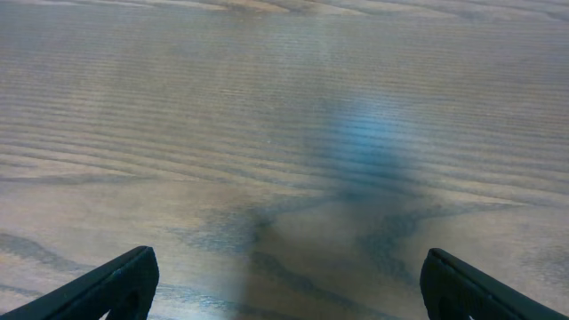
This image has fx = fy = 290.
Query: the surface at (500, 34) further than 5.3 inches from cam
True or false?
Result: True.
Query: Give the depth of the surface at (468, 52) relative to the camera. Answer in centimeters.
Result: 24.8
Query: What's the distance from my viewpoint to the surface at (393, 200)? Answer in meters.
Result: 0.194
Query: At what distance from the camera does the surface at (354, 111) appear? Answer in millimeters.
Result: 226
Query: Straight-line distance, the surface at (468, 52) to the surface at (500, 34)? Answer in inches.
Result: 1.6
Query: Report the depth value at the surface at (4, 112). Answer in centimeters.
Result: 23.9
